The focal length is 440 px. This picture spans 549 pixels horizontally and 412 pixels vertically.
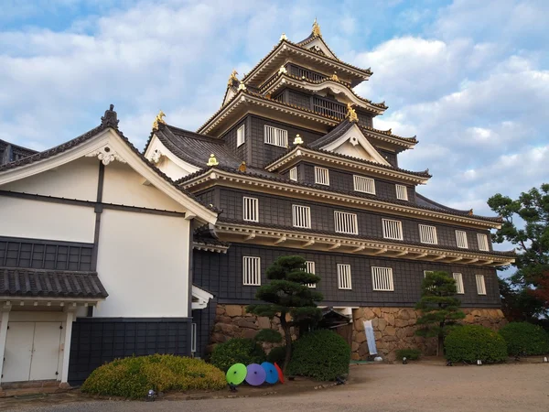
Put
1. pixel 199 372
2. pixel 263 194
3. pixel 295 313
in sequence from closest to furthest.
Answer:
pixel 199 372 → pixel 295 313 → pixel 263 194

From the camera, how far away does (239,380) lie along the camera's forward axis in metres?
13.1

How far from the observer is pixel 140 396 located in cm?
1092

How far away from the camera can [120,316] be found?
1310 centimetres

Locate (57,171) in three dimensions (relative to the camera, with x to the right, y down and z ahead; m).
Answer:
(-6.50, -1.03, 13.21)

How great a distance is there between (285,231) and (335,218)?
4.71 metres

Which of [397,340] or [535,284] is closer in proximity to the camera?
[397,340]

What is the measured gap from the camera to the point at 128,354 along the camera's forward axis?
13.0 metres

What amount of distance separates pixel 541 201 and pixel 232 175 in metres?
28.9

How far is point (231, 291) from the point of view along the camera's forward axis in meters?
19.4

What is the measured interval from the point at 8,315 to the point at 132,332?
329 cm

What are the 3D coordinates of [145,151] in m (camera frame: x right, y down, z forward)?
(-8.11, -3.44, 27.86)

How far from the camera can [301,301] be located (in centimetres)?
1545

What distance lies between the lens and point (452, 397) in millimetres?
12016

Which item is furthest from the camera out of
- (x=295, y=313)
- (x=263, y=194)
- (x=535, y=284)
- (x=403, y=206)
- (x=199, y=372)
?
(x=535, y=284)

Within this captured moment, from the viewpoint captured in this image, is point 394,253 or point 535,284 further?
point 535,284

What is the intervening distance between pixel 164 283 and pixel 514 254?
1044 inches

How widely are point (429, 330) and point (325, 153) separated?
11.1 metres

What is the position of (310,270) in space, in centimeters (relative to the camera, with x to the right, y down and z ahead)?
(182, 324, 2219)

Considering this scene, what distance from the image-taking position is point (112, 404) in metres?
10.2

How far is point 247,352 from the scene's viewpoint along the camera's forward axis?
49.1 feet

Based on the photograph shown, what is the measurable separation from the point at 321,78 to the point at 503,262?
18.3 meters

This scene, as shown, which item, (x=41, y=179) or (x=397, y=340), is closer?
(x=41, y=179)
